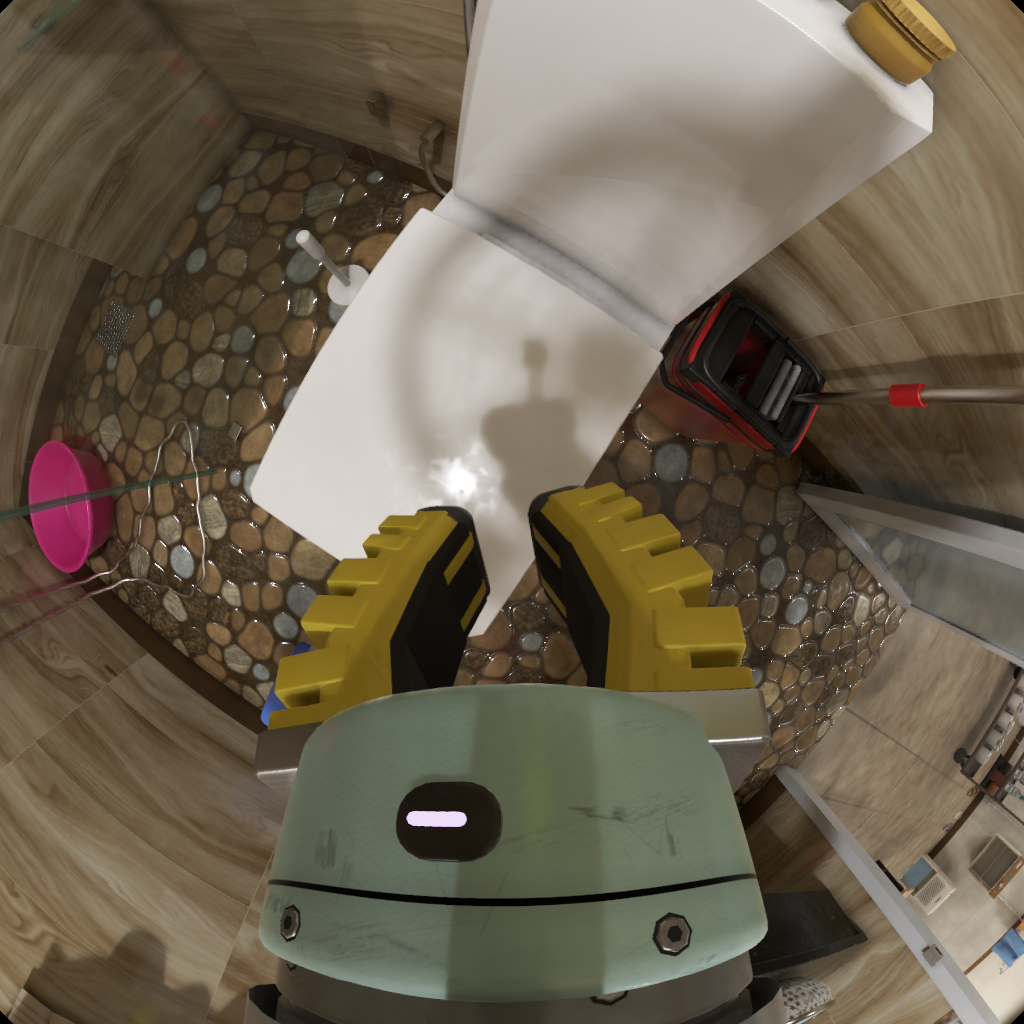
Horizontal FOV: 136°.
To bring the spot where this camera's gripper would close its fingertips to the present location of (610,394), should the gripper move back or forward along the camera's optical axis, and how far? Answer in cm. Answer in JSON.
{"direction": "forward", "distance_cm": 38.2}

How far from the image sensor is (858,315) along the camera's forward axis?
43.3 cm

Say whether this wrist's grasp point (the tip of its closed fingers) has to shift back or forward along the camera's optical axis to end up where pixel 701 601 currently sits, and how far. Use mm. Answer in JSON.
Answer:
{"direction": "back", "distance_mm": 37}

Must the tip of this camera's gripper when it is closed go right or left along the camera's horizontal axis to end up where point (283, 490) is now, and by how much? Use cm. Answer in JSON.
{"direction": "left", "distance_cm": 29.0}

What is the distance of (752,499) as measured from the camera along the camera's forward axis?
102.5 centimetres

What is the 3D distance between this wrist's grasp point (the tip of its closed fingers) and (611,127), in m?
0.390

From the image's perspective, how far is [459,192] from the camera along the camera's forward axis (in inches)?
18.38

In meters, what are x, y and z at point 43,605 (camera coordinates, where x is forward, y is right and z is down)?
(0.688, -1.353, 0.270)

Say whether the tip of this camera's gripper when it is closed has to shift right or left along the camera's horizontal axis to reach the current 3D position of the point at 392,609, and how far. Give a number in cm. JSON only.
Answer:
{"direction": "left", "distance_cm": 2.3}

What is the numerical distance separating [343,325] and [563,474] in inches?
12.91

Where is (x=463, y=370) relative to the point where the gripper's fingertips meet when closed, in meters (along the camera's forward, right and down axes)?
(0.368, -0.056, -0.181)

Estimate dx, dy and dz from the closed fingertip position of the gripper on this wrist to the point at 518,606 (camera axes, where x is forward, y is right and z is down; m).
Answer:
(0.919, 0.017, 0.216)

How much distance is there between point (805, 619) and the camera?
1.106 metres

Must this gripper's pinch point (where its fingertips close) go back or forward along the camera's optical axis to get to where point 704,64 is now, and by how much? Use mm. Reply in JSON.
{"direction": "forward", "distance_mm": 42}

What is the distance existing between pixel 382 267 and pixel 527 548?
39.6cm

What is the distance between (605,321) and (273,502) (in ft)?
1.563

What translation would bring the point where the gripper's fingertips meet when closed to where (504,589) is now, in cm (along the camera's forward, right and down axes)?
(41.7, -0.8, 8.3)

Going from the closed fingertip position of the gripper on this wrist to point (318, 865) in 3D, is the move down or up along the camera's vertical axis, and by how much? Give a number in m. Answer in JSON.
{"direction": "down", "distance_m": 0.020}

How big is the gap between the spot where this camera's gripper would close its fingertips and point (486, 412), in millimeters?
401

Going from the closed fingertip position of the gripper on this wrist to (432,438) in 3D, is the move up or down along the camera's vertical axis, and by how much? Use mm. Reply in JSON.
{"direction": "up", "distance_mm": 101}
